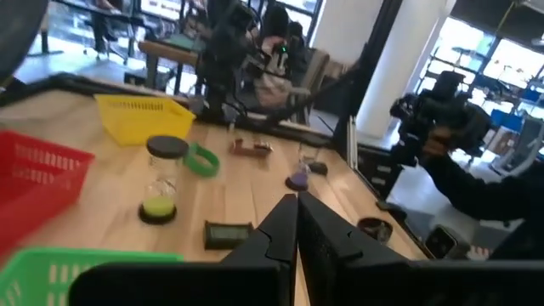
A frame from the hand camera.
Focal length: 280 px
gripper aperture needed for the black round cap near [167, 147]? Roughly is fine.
43 mm.
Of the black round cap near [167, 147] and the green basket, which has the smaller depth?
The green basket.
